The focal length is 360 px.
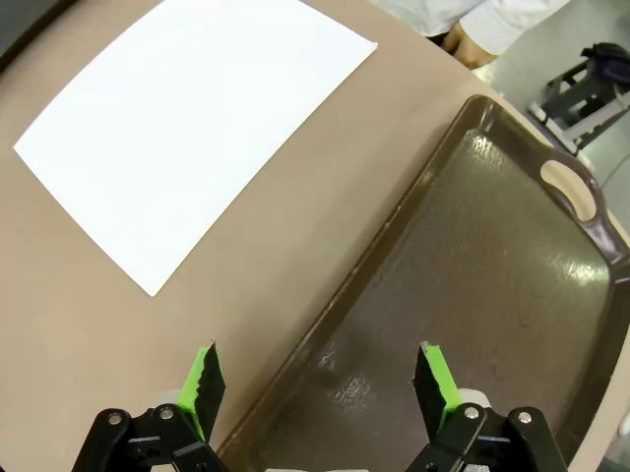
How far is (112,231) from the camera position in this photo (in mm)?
237

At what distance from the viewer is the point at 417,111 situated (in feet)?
0.96

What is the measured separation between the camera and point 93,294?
0.23 metres

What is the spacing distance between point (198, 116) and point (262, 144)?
0.06m

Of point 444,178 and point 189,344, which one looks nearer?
point 189,344

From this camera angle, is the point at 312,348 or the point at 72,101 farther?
the point at 72,101

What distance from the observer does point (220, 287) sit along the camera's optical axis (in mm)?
242

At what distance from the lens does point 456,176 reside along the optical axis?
0.28m

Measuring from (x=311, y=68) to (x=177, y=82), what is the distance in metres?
0.12

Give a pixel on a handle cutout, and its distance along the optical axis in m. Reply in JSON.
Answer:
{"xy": [571, 185], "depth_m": 0.295}

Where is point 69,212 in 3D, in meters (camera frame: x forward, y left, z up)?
(0.234, 0.197, 0.025)

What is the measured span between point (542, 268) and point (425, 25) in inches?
14.58

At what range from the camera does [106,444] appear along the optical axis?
0.233 feet

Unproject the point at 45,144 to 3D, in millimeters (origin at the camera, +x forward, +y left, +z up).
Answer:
(239, 240, 89)

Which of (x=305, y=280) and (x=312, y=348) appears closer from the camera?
(x=312, y=348)

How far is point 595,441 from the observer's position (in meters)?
0.26

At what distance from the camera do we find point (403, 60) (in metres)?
0.30

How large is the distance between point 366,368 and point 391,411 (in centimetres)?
4.0
